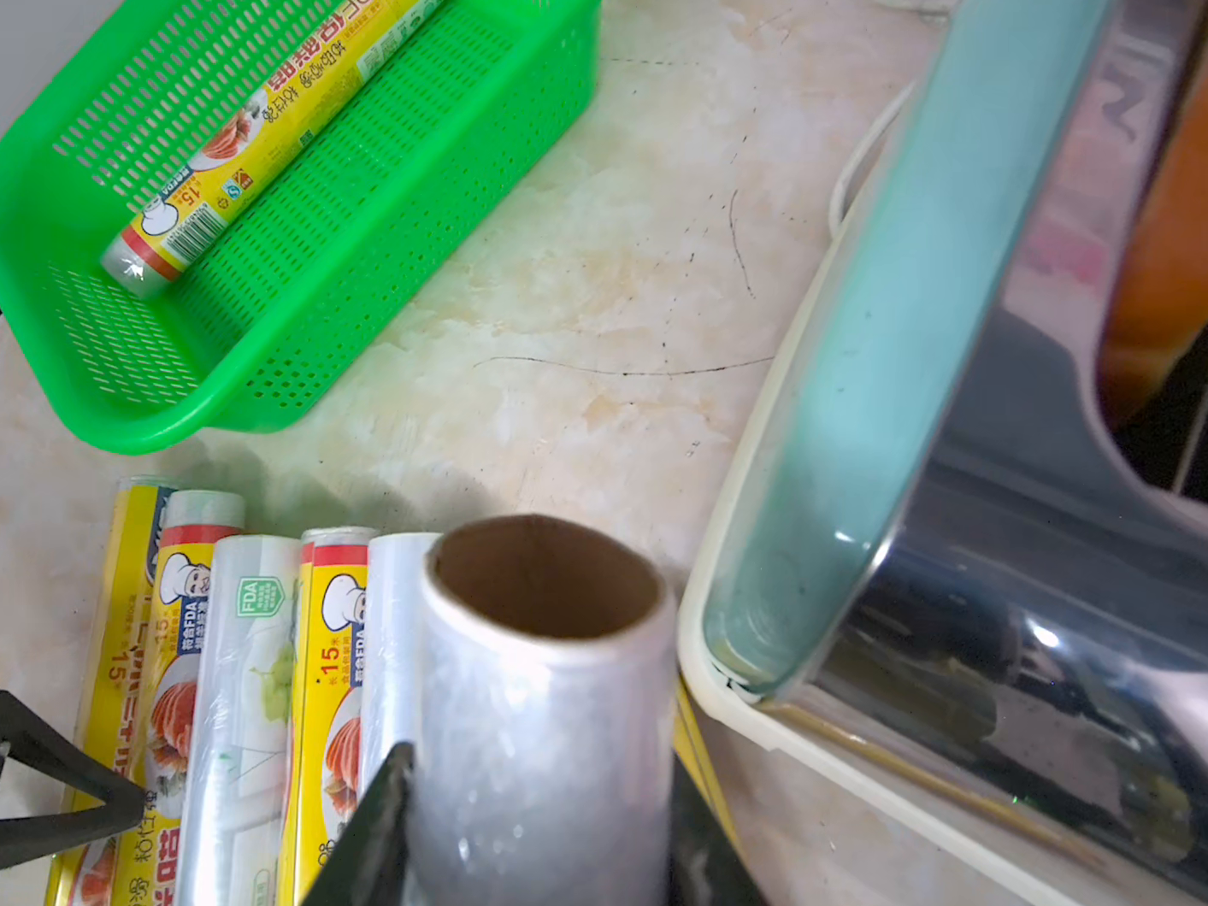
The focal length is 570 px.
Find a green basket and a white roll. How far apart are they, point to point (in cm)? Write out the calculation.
Green basket: at (359, 226), depth ~ 25.4 cm
White roll: at (245, 671), depth ~ 26.6 cm
Difference across the image ~ 19.6 cm
Depth difference = 26.6 - 25.4 = 1.2 cm
Straight-line distance = sqrt(difference across the image**2 + depth difference**2) = sqrt(19.6**2 + 1.2**2) = 19.6 cm
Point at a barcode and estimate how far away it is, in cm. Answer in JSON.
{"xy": [199, 230], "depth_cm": 38.4}
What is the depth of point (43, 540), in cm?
38.1
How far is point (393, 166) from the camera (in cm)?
38.2
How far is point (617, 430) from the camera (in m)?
0.296
